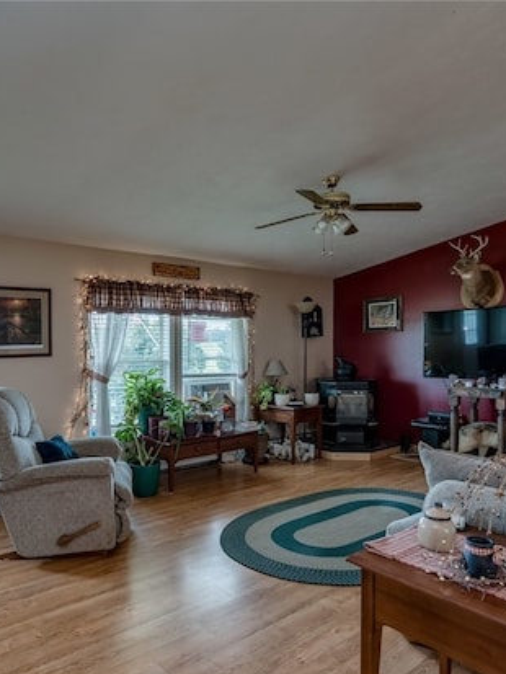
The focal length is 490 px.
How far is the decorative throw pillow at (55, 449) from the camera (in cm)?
341.0
